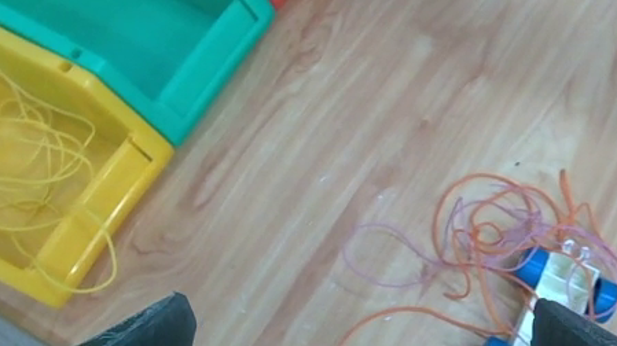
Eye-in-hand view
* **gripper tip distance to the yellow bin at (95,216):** 239 millimetres.
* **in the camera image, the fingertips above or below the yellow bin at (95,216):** Below.
